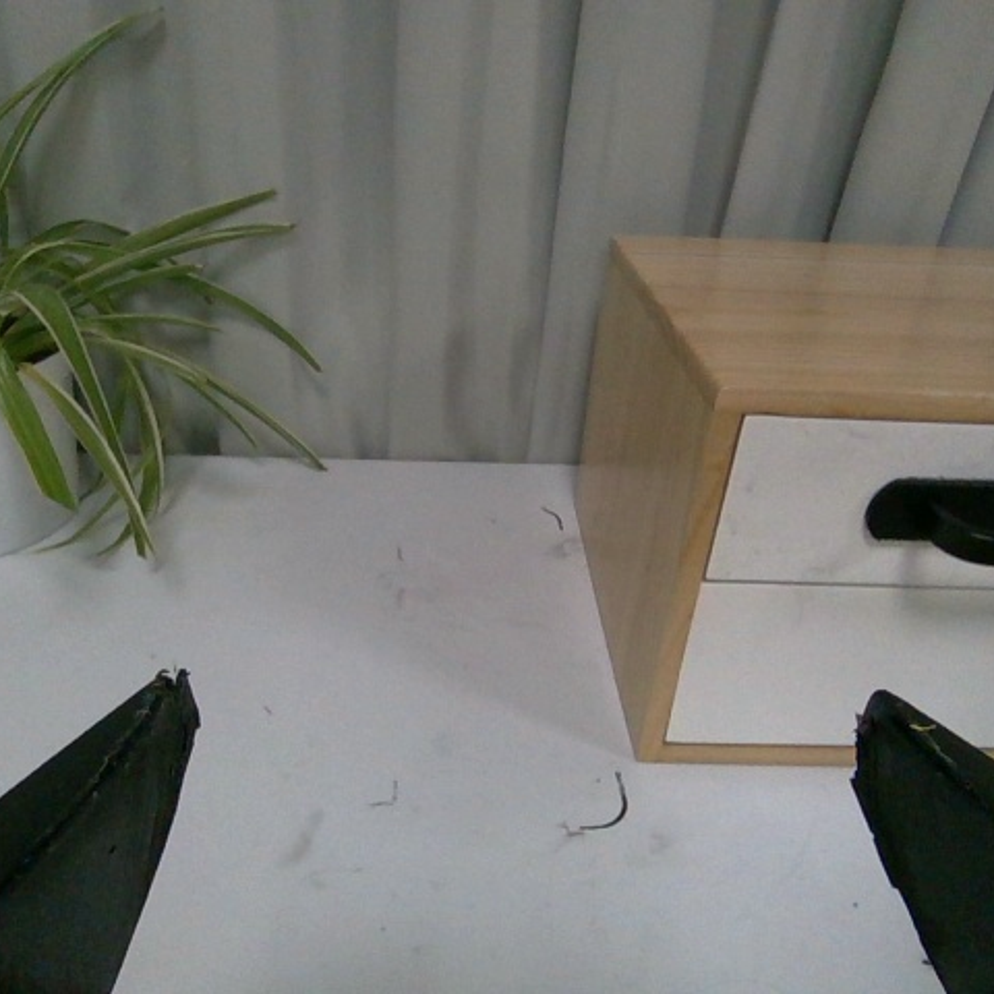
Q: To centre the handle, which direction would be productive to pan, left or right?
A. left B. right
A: B
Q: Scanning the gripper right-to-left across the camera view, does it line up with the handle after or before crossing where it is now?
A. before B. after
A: A
